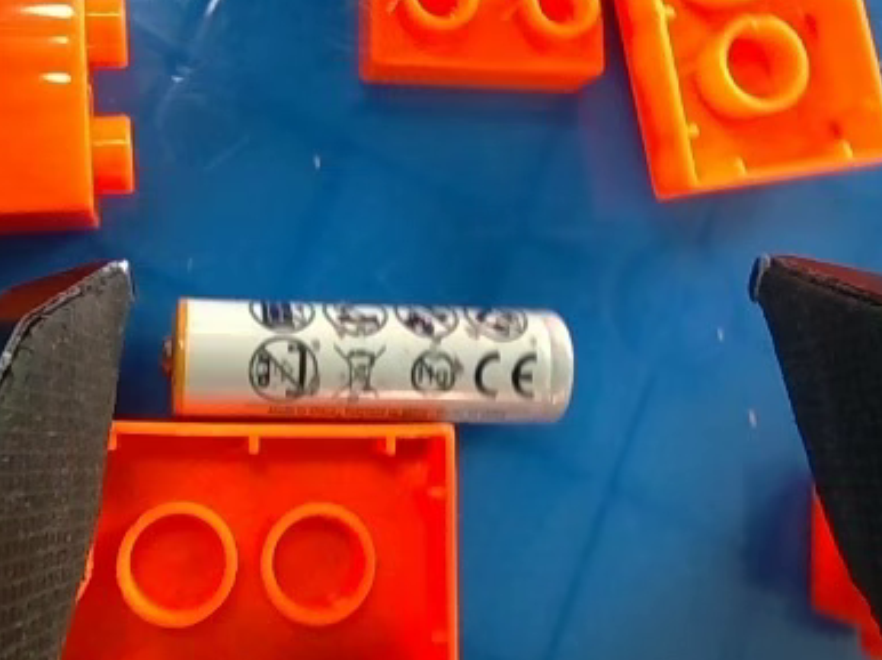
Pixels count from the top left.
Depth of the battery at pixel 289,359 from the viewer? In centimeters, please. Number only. 10.4
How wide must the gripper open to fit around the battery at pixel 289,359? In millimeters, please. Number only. 14
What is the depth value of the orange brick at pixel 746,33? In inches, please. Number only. 4.6
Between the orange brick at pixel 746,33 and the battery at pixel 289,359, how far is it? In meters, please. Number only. 0.074
